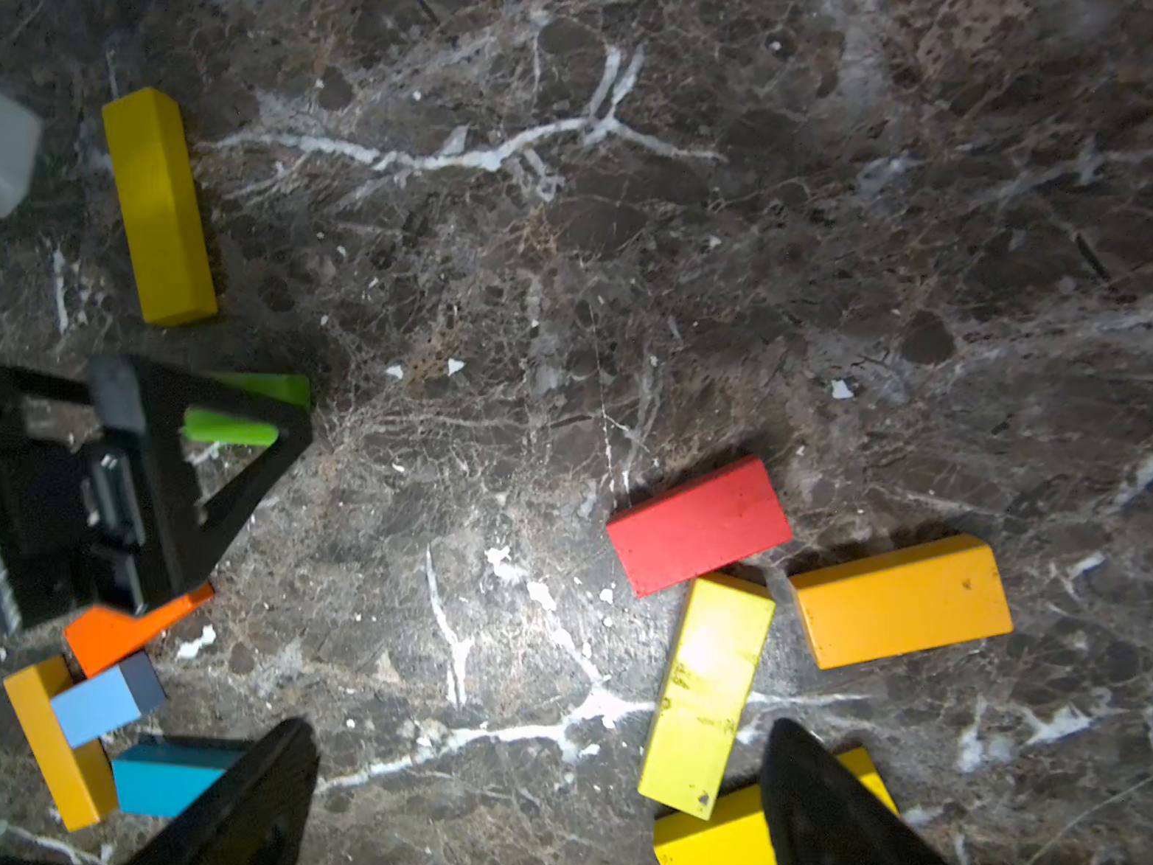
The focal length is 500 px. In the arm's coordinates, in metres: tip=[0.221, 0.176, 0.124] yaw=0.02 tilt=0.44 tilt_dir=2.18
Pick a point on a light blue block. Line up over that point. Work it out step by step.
Light blue block: at (121, 695)
Going straight down, the gripper lands at: (607, 552)
Offset right in the image ≈ -0.253 m
Offset up in the image ≈ -0.090 m
Image right, in the arm's axes = (cos(yaw), sin(yaw)) = (cos(0.02), sin(0.02)) = (1.000, 0.020)
Image up, in the arm's axes = (-sin(yaw), cos(yaw)) = (-0.020, 1.000)
Move = offset right · image right + offset up · image up = -0.253 · (1.000, 0.020) + (-0.090) · (-0.020, 1.000) = (-0.251, -0.095) m
Goal = tip + move = (0.221, 0.176) + (-0.251, -0.095) = (-0.030, 0.081) m
Distance to move = √((-0.251)² + (-0.095)²) = 0.268 m
Lined up before moving (within 0.02 m)? 0.268 ≥ 0.02, so no
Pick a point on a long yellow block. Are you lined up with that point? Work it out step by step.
Long yellow block: at (145, 136)
Going straight down, the gripper lands at: (607, 552)
Offset right in the image ≈ -0.203 m
Offset up in the image ≈ 0.164 m
Image right, in the arm's axes = (cos(yaw), sin(yaw)) = (cos(0.02), sin(0.02)) = (1.000, 0.020)
Image up, in the arm's axes = (-sin(yaw), cos(yaw)) = (-0.020, 1.000)
Move = offset right · image right + offset up · image up = -0.203 · (1.000, 0.020) + 0.164 · (-0.020, 1.000) = (-0.206, 0.160) m
Goal = tip + move = (0.221, 0.176) + (-0.206, 0.160) = (0.015, 0.336) m
Distance to move = √((-0.206)² + 0.160²) = 0.261 m
Lined up (within 0.02 m)? 0.261 ≥ 0.02, so no
